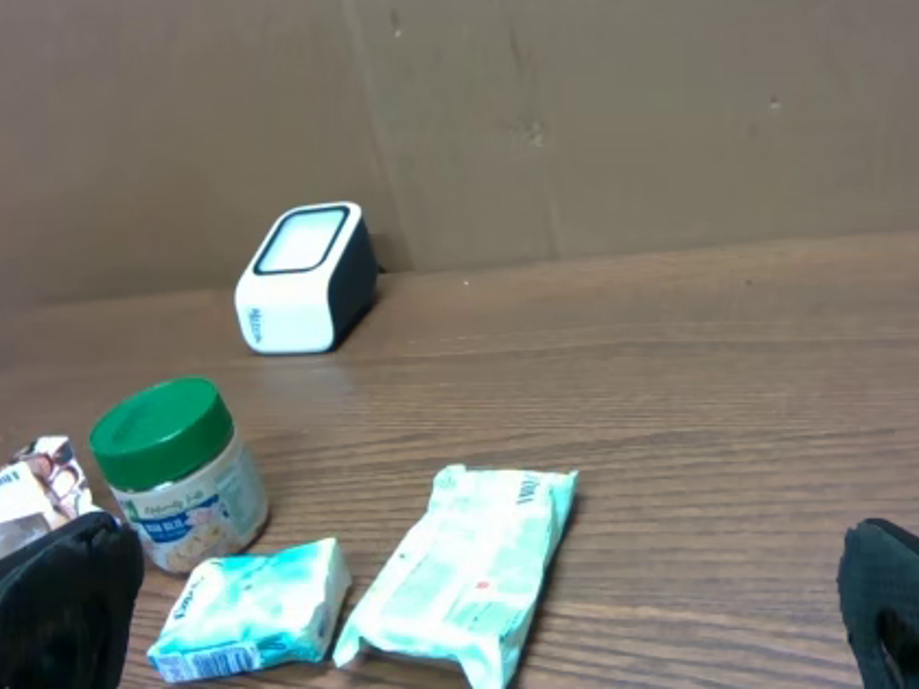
[request] How much farther forward along the approach axis is the small teal packet near [252, 606] than the fingertips? If it isn't there, say "NOT_FOUND".
[reply] That'd be 14.7 centimeters.
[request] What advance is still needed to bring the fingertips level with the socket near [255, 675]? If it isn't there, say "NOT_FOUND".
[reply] NOT_FOUND
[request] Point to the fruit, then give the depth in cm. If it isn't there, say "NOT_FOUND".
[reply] NOT_FOUND
[request] Locate the longer teal wipes pack with one point. If it isn't there, say "NOT_FOUND".
[reply] [469, 563]
[request] left or right to line up w/ the green-lidded jar near [176, 475]? If it isn't there, say "NOT_FOUND".
[reply] My answer: left.
